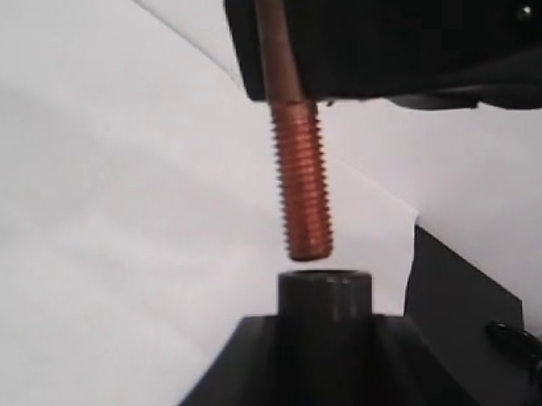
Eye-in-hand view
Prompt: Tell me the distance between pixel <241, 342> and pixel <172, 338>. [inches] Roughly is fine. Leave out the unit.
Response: 15

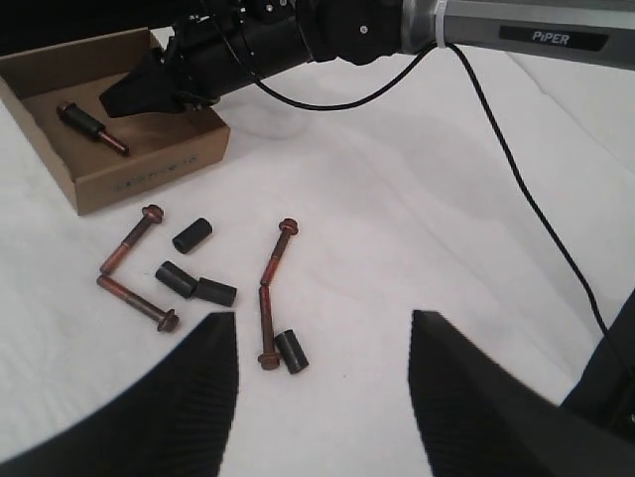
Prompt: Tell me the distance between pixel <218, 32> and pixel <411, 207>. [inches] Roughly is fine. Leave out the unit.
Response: 12

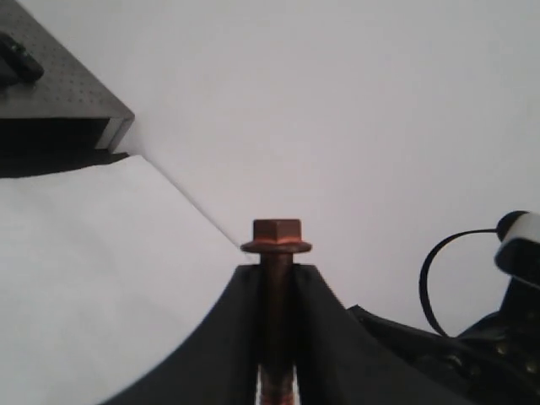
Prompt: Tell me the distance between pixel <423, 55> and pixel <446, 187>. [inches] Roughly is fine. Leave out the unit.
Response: 8

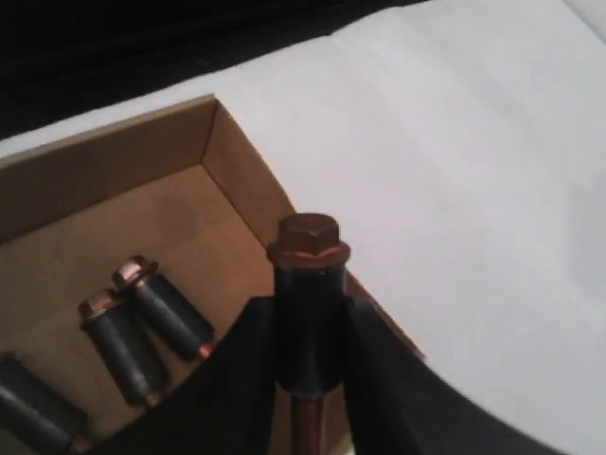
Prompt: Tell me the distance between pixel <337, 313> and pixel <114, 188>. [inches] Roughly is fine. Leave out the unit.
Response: 6

